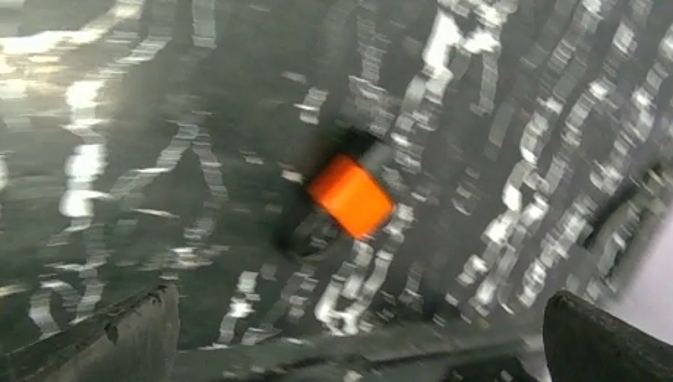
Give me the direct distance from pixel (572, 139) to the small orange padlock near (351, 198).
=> 24.5 centimetres
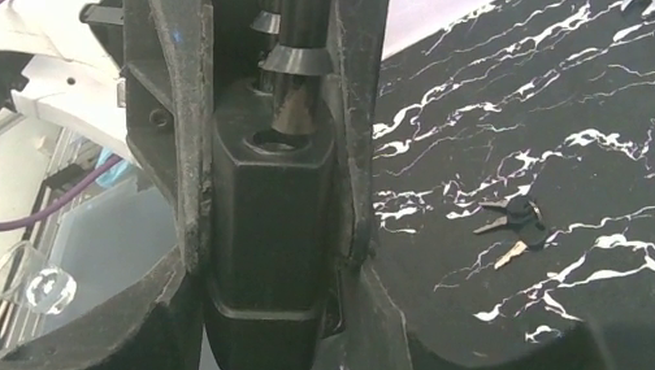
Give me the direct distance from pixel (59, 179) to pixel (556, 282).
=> 88.9 centimetres
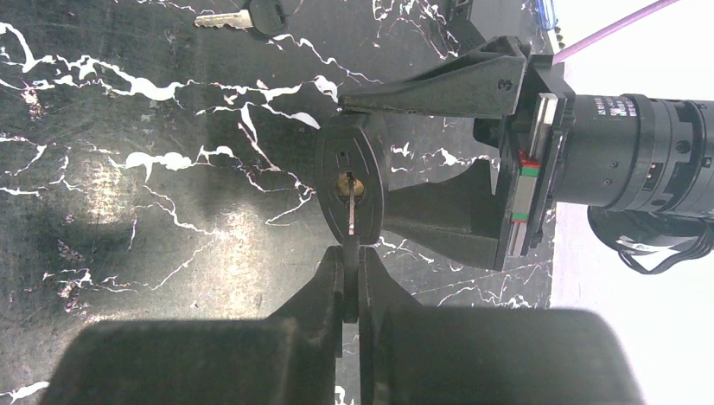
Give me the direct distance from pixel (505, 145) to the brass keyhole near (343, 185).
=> 8.6 centimetres
